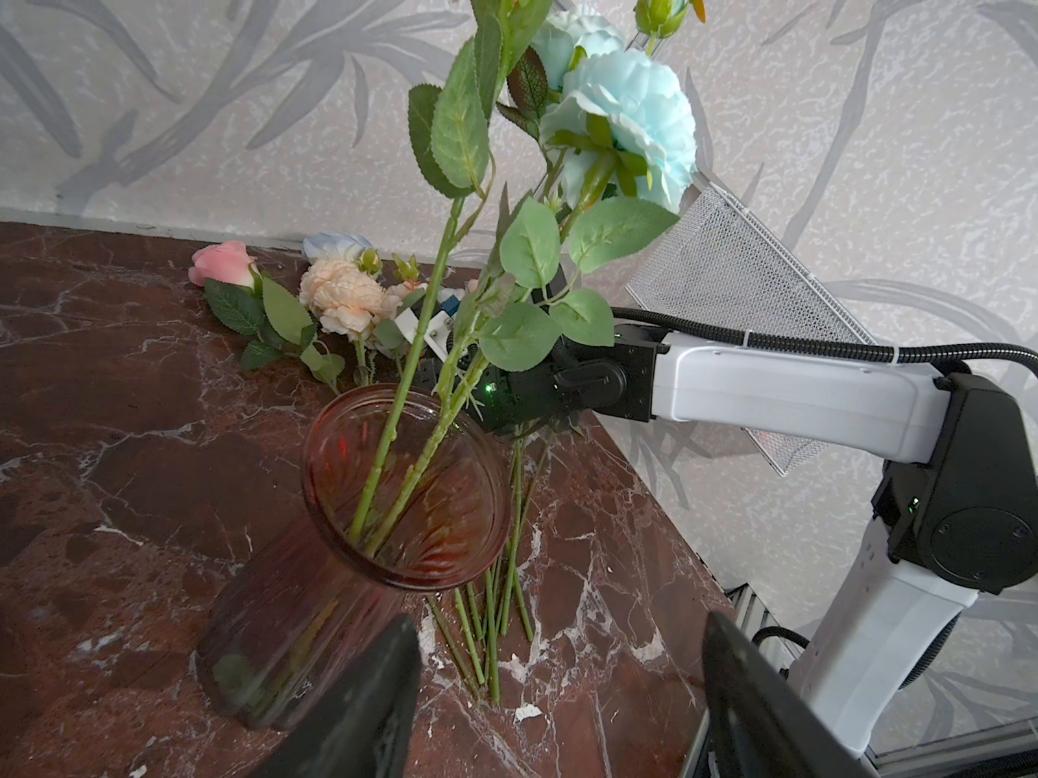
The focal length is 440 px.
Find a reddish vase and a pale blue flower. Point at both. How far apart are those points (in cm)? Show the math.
Reddish vase: at (313, 598), depth ≈ 21.4 cm
Pale blue flower: at (624, 87), depth ≈ 18.3 cm
Difference in the image plane ≈ 26.1 cm
Depth difference = 21.4 - 18.3 = 3.1 cm
Distance = √(difference in the image plane² + depth difference²) = √(26.1² + 3.1²) = 26.3 cm
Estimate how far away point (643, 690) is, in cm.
48.0
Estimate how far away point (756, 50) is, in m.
0.64
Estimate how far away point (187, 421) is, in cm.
35.8
